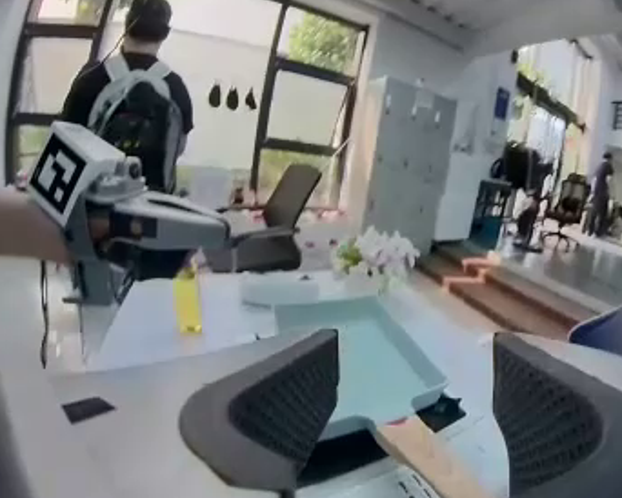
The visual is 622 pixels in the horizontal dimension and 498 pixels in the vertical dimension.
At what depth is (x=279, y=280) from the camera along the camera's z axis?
2.073 feet

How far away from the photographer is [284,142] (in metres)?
2.843

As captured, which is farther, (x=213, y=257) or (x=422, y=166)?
(x=422, y=166)

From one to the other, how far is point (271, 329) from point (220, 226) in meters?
0.341

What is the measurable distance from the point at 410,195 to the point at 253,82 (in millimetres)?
1919

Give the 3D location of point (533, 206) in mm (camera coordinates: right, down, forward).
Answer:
(3267, -561, 3196)

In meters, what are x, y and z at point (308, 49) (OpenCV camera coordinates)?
(-0.153, -2.028, 2.508)

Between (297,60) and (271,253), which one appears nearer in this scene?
(271,253)

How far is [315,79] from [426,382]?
3038mm

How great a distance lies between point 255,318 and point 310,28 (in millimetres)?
3005

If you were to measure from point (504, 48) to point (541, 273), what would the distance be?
246.3 cm

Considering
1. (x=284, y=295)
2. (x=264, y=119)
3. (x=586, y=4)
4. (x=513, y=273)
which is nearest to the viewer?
(x=284, y=295)

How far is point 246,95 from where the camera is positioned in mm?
2587

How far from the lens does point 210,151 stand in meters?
2.750

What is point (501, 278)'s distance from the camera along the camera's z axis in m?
2.138

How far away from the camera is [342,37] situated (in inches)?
98.68

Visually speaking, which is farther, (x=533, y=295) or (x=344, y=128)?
(x=344, y=128)

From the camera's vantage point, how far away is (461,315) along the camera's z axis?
1971mm

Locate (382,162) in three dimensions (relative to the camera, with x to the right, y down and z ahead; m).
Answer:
(0.611, -0.766, 2.327)

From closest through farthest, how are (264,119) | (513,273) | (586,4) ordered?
(586,4) → (513,273) → (264,119)

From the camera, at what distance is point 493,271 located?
228.1cm

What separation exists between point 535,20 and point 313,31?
227.2cm

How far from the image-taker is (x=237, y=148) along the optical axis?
2.774m
